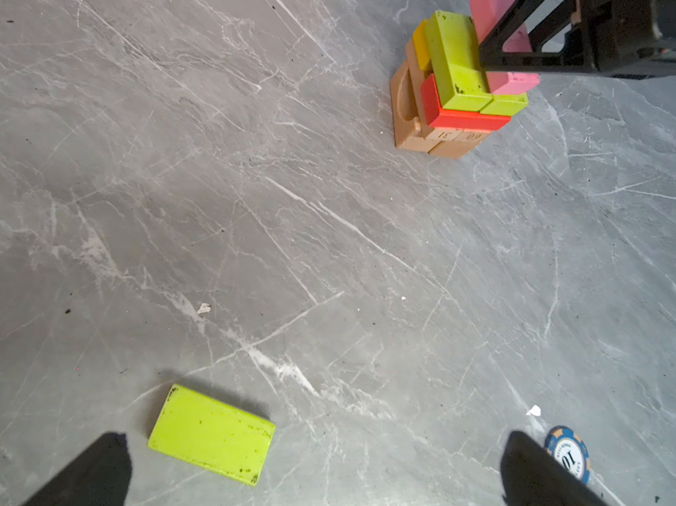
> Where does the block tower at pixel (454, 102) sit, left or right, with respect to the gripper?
From what I can see, right.
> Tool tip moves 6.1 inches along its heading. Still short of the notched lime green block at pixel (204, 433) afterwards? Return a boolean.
False
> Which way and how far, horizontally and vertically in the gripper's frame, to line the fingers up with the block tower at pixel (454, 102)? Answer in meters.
The gripper should go 0.091 meters right and 0.047 meters up.
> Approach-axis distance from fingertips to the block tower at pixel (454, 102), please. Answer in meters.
It's 0.193 meters.
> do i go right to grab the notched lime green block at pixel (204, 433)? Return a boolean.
False
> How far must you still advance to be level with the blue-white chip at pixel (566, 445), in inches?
The blue-white chip at pixel (566, 445): 4.9 inches.
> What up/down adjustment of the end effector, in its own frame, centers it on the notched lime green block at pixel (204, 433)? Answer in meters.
It's 0.091 meters down in the gripper's frame.
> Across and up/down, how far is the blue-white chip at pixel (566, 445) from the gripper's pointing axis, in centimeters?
It's 18.6 centimeters right and 17.0 centimeters down.
